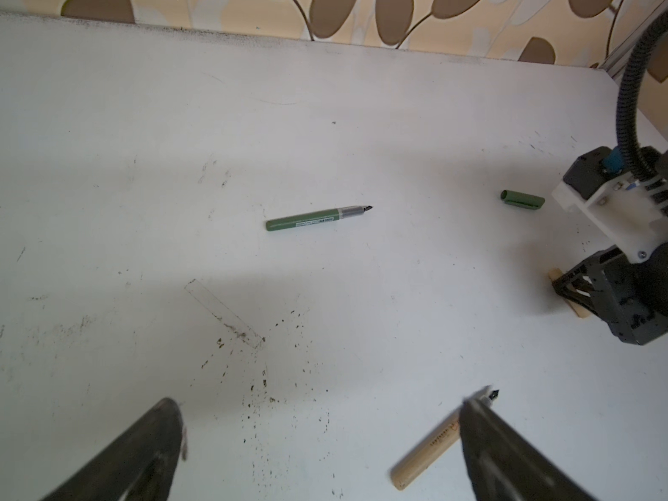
<question>On which side, left or right, of the fingers is the green pen seen at (332,214)?</question>
<answer>right</answer>
<question>Left or right: which way must the jaws travel to line up with the tan pen seen at (428,451)?</question>
<answer>right</answer>
<question>I need the approach-axis distance from the fingertips to the tan pen seen at (428,451).</question>
<answer>roughly 76 mm</answer>
<question>For the gripper to line up with the tan pen seen at (428,451), what vertical move in the tool frame is needed?</question>
<answer>down: 148 mm</answer>
